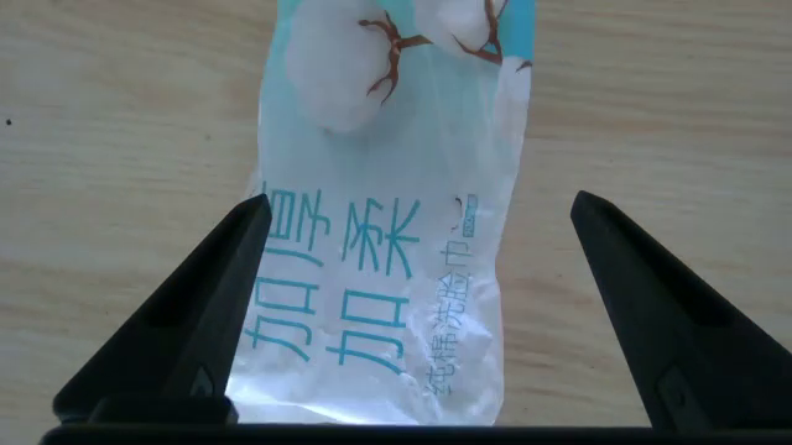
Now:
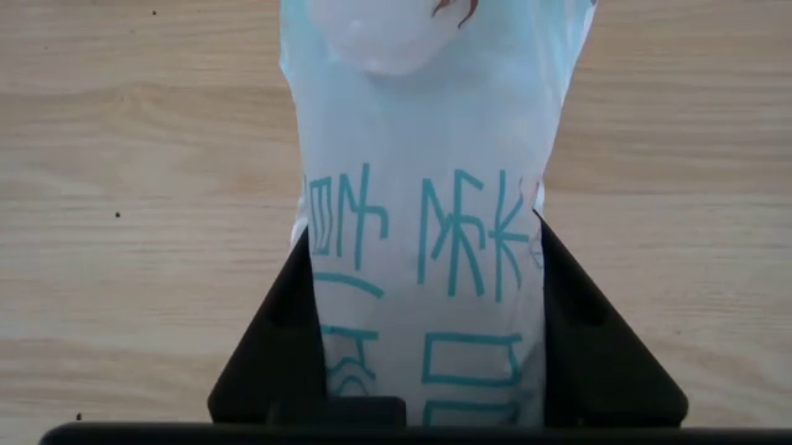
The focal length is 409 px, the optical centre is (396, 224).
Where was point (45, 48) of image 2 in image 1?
out of view
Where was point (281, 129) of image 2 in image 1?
[191, 43]
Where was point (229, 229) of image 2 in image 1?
[130, 145]
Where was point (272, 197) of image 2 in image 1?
[177, 115]
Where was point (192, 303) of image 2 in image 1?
[87, 219]
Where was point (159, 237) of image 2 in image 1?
[54, 149]
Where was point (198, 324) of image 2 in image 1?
[93, 240]
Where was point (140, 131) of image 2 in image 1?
[35, 32]
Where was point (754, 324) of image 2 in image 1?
hidden
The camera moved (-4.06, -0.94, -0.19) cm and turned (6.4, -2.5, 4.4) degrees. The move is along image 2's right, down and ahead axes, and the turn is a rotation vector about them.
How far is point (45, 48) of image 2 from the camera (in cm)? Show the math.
Same point in image 1: out of view, so can't triangulate
Depth by eye: about 25.2 cm
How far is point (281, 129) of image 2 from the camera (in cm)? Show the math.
Same point in image 1: (191, 43)
Lens distortion: small
With the camera's turn undone = (191, 43) rotated by (-6.4, 2.5, -4.4) degrees = (210, 113)
Parallax in x = 210 - 281 = -71 px
Pixels from centre = 210 - 396 = -186 px
Depth = (focal length * move right - pixels from centre * move ahead) / parallax = (409 * (-4.06) - (-186) * (-0.19)) / (-71) = (-1660.54 - 35.34) / (-71) = -1695.88 / (-71) = 23.9 cm
